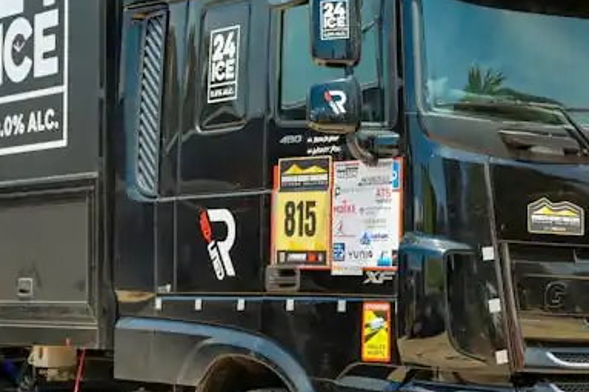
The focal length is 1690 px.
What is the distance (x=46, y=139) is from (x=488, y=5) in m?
3.20

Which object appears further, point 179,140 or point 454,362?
point 179,140

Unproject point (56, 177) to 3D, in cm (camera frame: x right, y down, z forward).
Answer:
(-137, -11, 966)

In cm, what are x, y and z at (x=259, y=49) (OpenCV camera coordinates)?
(-17, -71, 820)

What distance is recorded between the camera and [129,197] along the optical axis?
9.05m

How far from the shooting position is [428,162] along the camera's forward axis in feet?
24.0

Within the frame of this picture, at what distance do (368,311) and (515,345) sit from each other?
67 centimetres

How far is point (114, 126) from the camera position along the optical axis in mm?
9268

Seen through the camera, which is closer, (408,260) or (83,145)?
(408,260)

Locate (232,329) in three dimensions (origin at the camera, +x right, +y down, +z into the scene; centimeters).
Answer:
(-30, 65, 827)

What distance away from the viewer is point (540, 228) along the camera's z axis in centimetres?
737

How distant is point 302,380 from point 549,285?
1.22 meters

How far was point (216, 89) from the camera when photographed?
8446mm

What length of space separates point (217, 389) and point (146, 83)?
1.68 meters

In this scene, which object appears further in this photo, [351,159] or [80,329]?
[80,329]

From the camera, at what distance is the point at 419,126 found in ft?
24.1

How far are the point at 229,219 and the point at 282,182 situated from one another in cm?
44

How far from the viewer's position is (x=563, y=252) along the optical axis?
24.5ft

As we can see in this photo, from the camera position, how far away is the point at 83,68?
372 inches

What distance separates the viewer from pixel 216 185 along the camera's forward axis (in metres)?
8.40

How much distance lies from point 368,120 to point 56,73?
2.84 m
